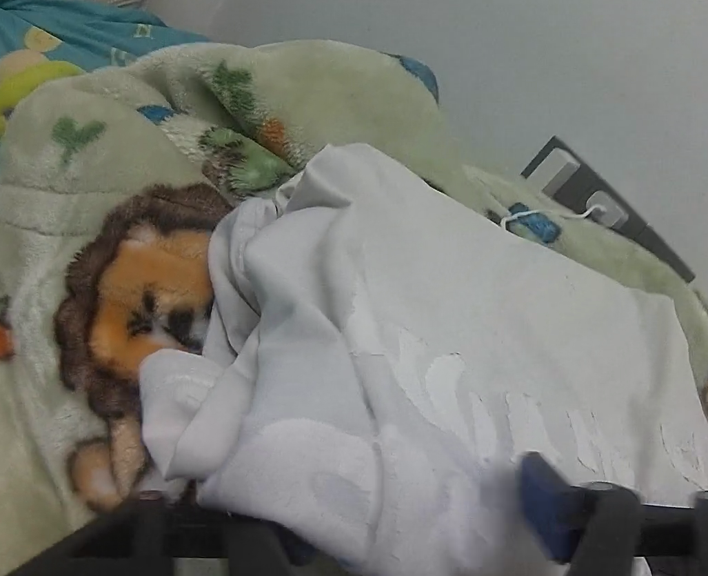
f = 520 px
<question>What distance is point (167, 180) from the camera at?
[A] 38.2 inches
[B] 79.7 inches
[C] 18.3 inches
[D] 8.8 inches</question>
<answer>[D] 8.8 inches</answer>
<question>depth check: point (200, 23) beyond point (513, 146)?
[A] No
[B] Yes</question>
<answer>[B] Yes</answer>
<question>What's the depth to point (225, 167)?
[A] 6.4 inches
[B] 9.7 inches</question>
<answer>[B] 9.7 inches</answer>
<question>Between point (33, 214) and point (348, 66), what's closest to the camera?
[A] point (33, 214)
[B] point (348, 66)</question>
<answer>[A] point (33, 214)</answer>
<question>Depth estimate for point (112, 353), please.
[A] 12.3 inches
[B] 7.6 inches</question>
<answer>[B] 7.6 inches</answer>
